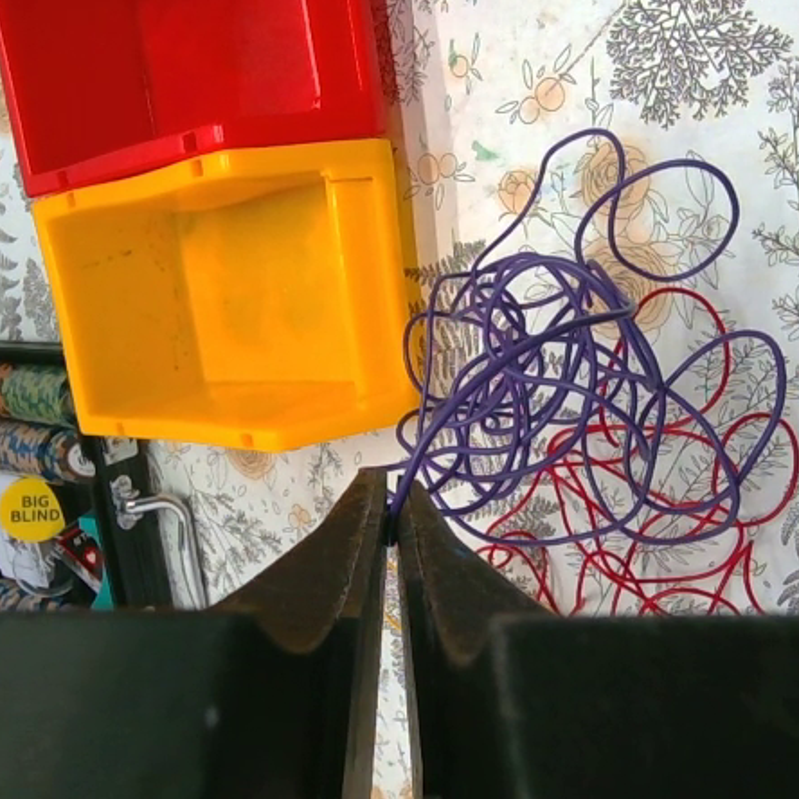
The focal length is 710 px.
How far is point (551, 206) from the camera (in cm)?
28.4
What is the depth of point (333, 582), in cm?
8.8
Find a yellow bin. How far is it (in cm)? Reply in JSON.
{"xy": [229, 281], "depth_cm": 38.9}
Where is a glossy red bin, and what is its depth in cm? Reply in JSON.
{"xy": [137, 71], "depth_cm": 37.8}
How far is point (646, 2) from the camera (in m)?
0.25
